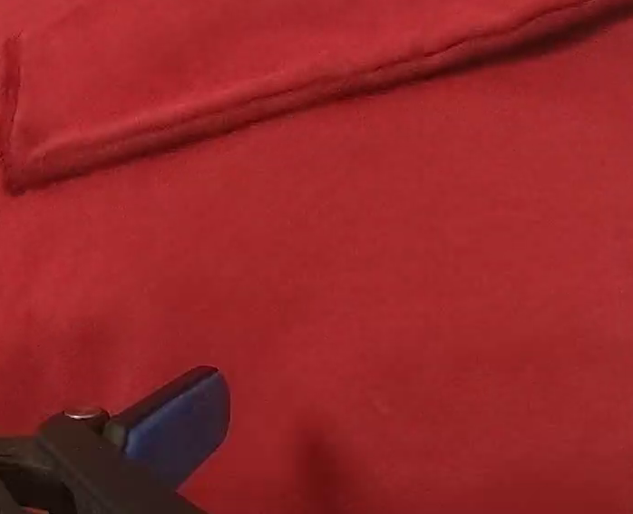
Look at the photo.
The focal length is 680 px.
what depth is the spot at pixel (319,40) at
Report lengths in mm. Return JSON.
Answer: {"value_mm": 224}
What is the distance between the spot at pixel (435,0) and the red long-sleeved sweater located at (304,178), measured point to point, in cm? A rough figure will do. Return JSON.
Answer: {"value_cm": 7}
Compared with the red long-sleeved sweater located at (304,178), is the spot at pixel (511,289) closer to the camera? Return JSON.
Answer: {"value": true}
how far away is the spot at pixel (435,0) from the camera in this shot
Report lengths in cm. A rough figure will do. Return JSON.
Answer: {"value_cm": 21}
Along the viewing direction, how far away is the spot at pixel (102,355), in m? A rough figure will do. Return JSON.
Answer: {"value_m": 0.22}
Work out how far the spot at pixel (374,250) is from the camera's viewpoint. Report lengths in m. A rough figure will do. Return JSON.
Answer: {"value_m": 0.20}
